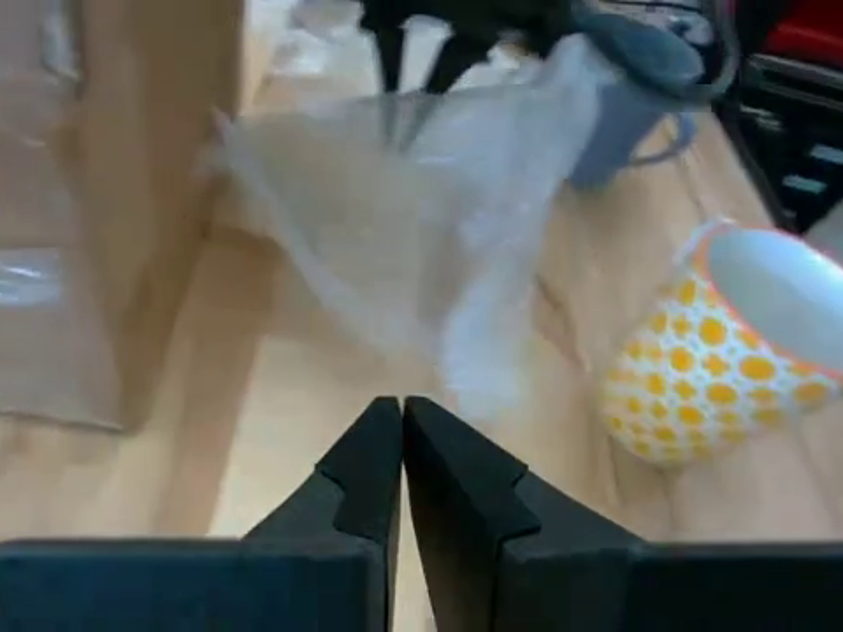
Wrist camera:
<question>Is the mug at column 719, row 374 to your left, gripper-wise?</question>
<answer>no</answer>
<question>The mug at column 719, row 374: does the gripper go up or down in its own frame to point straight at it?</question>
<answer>down</answer>
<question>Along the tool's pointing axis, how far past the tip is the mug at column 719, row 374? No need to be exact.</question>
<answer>12 cm</answer>
